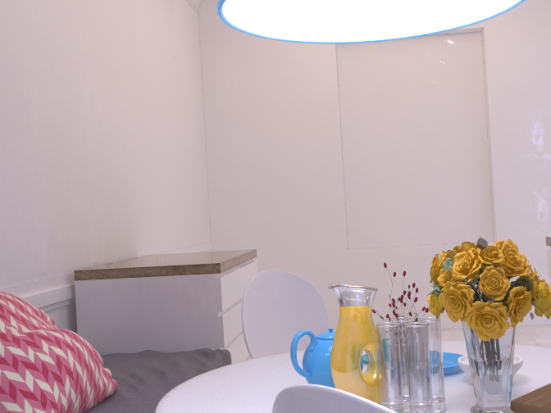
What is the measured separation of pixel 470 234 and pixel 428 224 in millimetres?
358

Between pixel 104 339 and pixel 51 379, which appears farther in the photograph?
pixel 104 339

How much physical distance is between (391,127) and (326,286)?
146 cm

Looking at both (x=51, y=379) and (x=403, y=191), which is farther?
(x=403, y=191)

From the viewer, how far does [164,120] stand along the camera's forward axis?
197 inches

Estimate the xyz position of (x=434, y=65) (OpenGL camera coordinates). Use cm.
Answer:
(135, 120, -613)

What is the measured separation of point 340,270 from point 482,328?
478 cm

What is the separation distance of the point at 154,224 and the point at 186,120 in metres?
1.26

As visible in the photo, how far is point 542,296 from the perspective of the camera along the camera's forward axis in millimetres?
1394

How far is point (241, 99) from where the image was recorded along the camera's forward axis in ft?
20.3

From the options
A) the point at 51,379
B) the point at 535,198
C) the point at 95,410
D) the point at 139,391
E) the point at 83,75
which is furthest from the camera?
the point at 535,198

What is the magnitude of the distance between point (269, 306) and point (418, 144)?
3.88 metres

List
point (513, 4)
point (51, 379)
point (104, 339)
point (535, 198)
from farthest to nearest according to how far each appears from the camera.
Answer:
point (535, 198) > point (104, 339) > point (51, 379) > point (513, 4)

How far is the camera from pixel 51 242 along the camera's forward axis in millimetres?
3132

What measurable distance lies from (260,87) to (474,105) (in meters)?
1.82

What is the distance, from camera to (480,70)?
6.08m

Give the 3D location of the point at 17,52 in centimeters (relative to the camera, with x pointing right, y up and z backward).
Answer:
(-102, 61, -292)

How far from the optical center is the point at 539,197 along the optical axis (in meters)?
5.88

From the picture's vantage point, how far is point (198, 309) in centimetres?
317

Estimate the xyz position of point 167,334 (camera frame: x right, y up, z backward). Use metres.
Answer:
(-0.47, -0.56, -3.19)

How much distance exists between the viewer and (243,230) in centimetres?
619

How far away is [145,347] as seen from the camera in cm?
320
